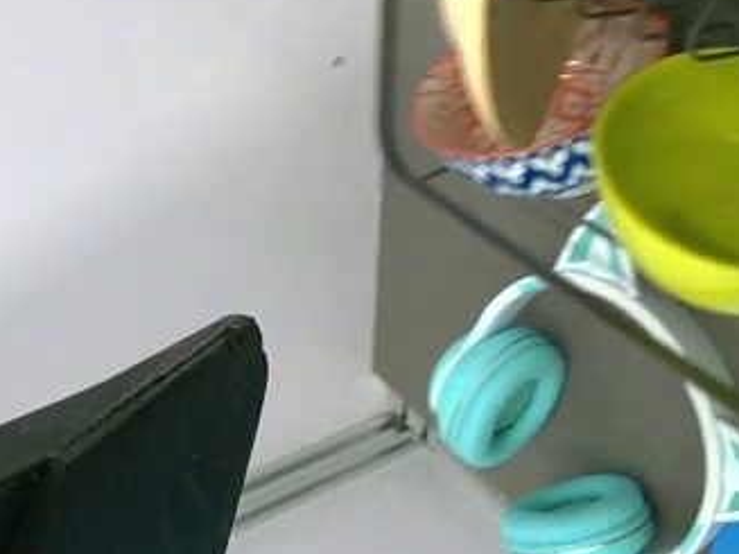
Input: Camera-to-point x=209, y=136 range in m? A rough figure will do. Number only.
Output: 0.58
Input: How much distance separates the camera from point x=21, y=206 in m? A rough figure will do. Number only.
Output: 0.54
Input: I need to know if point x=398, y=84 is closer than 0.3 m to the camera.
Output: No.
Input: Report the depth value at point x=353, y=21. Use m. A rough figure will do. Number only.
Output: 0.59
